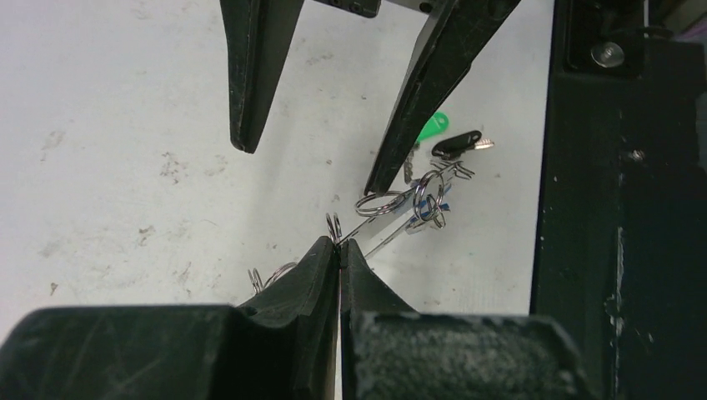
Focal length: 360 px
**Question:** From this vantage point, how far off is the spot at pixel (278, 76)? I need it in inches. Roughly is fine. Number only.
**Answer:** 6

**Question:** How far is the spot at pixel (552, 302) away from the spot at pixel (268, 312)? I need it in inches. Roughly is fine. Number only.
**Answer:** 11

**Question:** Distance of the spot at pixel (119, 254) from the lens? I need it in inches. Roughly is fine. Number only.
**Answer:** 13

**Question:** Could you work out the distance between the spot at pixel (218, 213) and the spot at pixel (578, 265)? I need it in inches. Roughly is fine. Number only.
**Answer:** 13

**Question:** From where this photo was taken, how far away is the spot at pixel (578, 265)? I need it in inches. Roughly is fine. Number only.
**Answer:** 12

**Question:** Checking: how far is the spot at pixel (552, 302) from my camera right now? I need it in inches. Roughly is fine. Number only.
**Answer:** 11

